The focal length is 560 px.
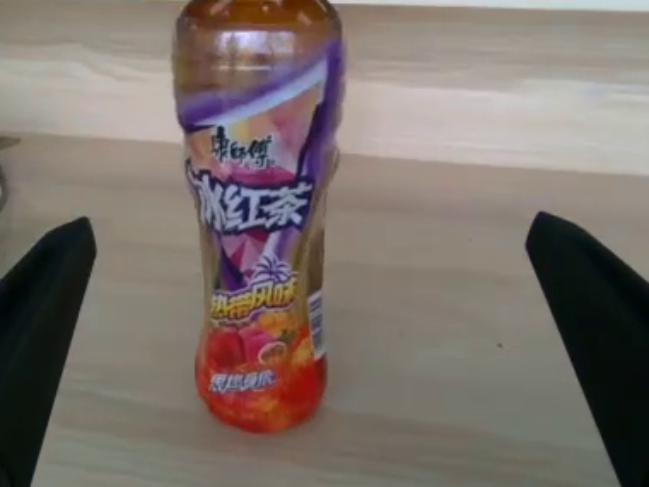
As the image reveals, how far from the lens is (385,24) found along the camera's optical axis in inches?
21.24

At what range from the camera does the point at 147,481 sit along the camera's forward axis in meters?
0.243

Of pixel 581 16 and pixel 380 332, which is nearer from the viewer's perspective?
pixel 380 332

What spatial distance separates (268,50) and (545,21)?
1.401ft

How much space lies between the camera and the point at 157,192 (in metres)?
0.516

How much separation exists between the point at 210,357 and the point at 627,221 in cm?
39.4

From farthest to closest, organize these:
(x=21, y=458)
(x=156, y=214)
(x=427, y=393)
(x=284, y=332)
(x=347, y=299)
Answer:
(x=156, y=214), (x=347, y=299), (x=427, y=393), (x=284, y=332), (x=21, y=458)

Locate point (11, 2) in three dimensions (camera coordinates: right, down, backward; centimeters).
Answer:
(-34.0, -26.2, -58.8)

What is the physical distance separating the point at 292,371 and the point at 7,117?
58.6 cm

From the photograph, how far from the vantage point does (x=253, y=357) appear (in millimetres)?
235

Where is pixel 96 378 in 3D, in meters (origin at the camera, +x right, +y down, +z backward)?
(-0.125, 0.074, -0.297)

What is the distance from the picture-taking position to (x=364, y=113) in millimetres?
582

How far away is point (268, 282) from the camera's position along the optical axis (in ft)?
0.717

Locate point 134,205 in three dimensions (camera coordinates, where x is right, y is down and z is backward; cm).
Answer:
(-16.9, -3.3, -48.8)

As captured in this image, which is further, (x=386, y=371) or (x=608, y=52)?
(x=608, y=52)

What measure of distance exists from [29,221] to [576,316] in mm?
461

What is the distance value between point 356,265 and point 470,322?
0.092 meters

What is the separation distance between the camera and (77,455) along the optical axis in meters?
0.252

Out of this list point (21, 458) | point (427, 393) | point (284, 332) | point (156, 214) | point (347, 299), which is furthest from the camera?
point (156, 214)

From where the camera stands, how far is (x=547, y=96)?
55.3 cm

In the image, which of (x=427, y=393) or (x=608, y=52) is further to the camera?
(x=608, y=52)

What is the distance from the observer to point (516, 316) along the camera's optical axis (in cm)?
36.5
